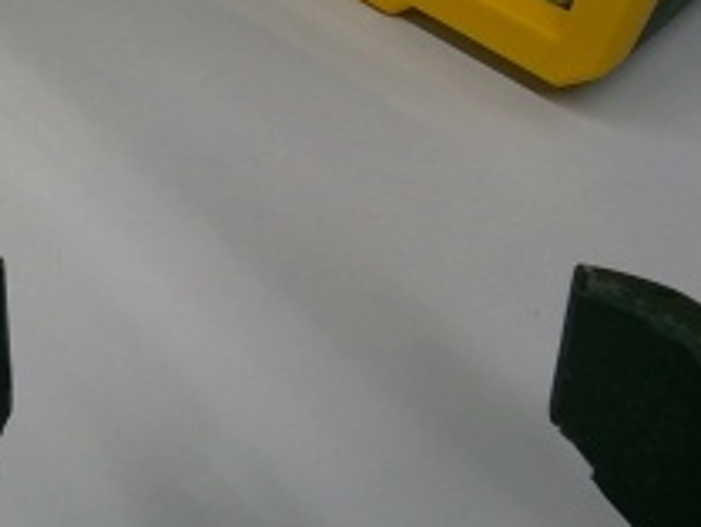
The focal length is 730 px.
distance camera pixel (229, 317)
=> 186 mm.
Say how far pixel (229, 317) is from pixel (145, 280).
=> 25 mm.
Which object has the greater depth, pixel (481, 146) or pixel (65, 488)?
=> Pixel (481, 146).
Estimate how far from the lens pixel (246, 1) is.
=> 268 mm.
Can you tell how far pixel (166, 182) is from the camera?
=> 210 mm.
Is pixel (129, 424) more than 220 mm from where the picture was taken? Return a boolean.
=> False
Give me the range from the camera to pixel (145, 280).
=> 189 mm.
